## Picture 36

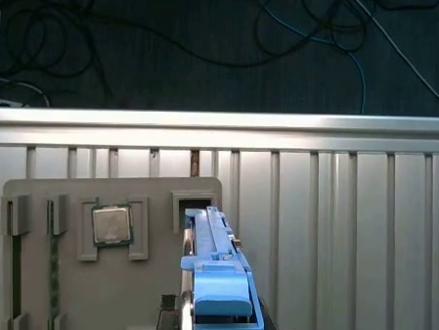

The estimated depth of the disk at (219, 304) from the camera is 114 mm.
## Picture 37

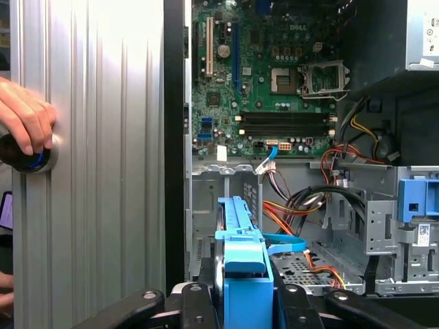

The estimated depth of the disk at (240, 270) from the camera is 112 mm.
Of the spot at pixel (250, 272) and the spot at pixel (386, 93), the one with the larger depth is the spot at pixel (386, 93).
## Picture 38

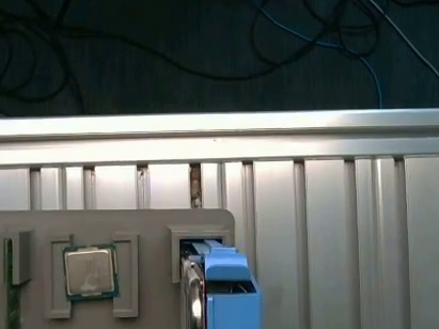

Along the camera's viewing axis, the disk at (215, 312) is 153 mm out.
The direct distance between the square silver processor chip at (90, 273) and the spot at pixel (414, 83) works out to 1243 mm.
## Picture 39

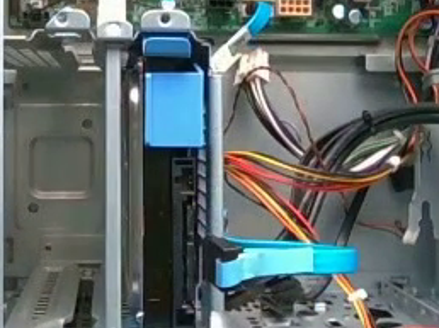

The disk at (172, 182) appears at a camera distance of 240 mm.
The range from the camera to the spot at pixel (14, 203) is 378 mm.
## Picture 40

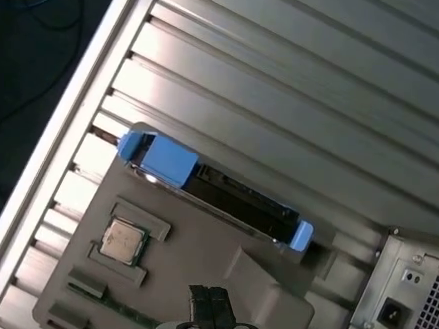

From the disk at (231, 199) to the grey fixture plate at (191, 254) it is 158 mm.
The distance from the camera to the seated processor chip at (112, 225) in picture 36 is 349 mm.
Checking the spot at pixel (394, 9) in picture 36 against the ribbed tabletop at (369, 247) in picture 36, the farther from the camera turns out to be the spot at pixel (394, 9) in picture 36.
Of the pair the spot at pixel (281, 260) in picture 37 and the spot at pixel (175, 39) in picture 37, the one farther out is the spot at pixel (281, 260) in picture 37.
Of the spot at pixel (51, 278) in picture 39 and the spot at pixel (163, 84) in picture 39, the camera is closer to the spot at pixel (163, 84) in picture 39.
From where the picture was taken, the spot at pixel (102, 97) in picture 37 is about 431 mm away.
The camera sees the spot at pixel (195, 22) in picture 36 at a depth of 1231 mm.
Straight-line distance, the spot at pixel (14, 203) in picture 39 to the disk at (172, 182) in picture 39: 171 mm.
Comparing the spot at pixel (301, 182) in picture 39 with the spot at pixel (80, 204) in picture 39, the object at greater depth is the spot at pixel (80, 204) in picture 39.
